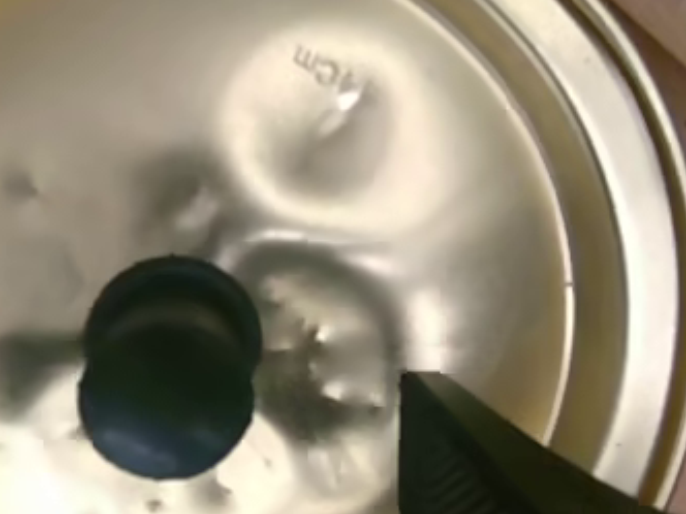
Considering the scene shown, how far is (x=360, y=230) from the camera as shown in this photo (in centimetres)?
13.2

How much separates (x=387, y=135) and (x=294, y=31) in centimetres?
2.2

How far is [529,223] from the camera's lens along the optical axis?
138 millimetres

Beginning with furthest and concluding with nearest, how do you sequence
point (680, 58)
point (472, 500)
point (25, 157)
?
point (680, 58), point (25, 157), point (472, 500)

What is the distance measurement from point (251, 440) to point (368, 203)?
44mm

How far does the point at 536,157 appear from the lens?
0.135 metres

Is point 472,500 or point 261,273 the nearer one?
point 472,500

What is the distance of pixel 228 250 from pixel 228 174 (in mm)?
12

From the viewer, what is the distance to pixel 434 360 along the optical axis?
139 millimetres

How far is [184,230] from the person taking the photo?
0.416 feet

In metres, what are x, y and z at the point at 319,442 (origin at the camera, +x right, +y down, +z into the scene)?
(-0.004, 0.031, 0.138)

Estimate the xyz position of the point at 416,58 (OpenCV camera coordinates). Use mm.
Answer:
(12, -32, 130)

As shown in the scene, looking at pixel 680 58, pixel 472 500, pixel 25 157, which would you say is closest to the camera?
pixel 472 500

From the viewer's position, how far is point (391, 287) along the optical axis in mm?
135

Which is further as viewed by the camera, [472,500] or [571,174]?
[571,174]

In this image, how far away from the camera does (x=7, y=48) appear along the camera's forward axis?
121 mm

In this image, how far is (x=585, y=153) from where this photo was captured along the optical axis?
134 millimetres

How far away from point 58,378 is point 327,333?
0.045 metres

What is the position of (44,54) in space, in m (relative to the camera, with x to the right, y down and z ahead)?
(-0.048, -0.032, 0.122)

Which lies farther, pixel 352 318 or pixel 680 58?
pixel 680 58

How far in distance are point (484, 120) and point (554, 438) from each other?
5.8cm

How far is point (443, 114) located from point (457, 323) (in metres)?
0.035

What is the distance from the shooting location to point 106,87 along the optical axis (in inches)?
4.86
